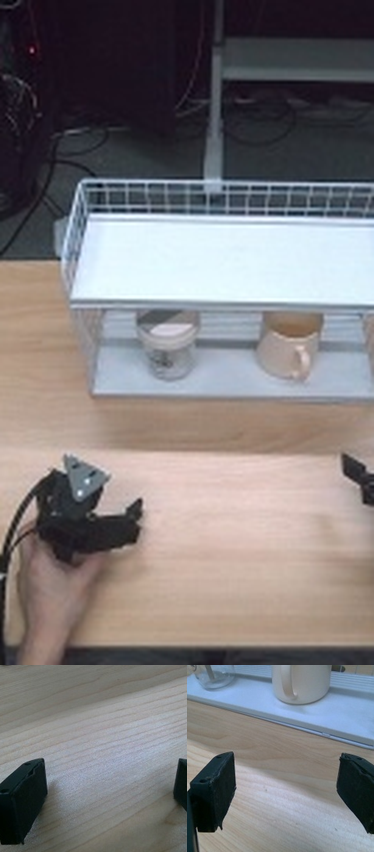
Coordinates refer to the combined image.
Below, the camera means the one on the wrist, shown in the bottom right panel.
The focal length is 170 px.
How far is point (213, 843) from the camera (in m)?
0.150
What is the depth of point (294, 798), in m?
0.167
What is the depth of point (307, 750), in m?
0.207
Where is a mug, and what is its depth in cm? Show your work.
Location: (301, 683)
Opposite edges: (273, 684), (329, 684)
Size in the image = 329 - 273 = 56 px
True size: about 7.7 cm
Distance from the camera = focal length * true size / size in the image = 170 * 7.7 / 56 = 23.4 cm
